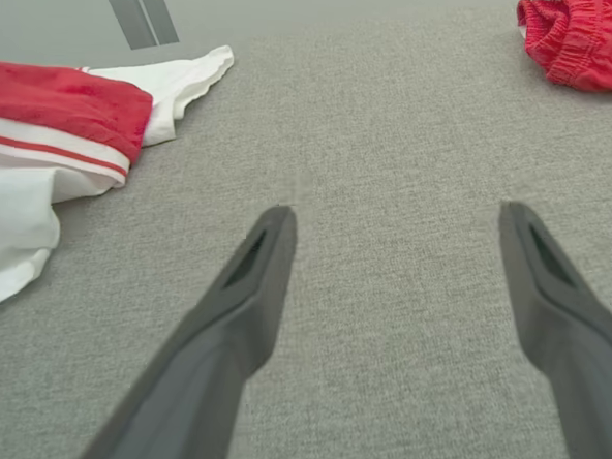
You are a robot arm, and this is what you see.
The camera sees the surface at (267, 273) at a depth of 0.09 m.
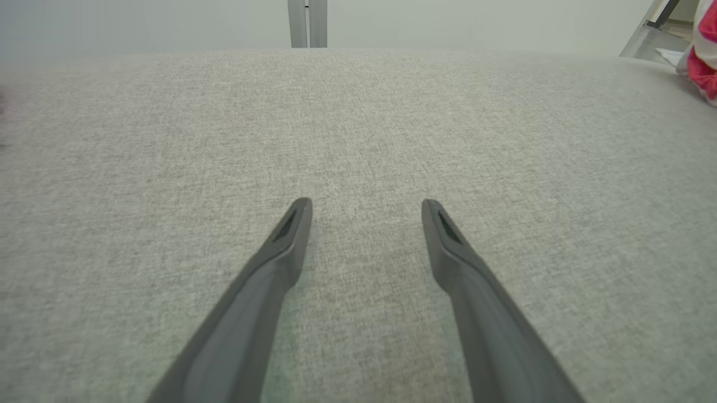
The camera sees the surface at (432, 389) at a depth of 0.08 m.
